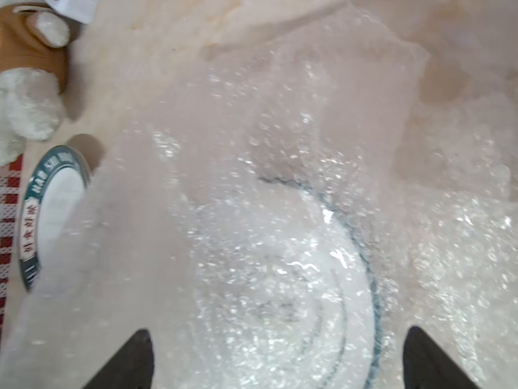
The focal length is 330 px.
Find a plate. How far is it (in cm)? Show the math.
Position in the image: (59, 178)
Opposite edges: (22, 278), (71, 148)
Span in pixels = √((71 - 22)² + (278 - 148)²) = 139 px
Actual span ≈ 20.0 cm
Depth = focal length × actual span / span in pixels = 330 × 20.0 / 139 = 47.5 cm
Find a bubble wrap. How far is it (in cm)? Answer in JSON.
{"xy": [279, 306], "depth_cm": 26.3}
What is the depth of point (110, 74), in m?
0.464
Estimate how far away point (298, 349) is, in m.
0.251
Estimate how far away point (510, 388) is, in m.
0.183
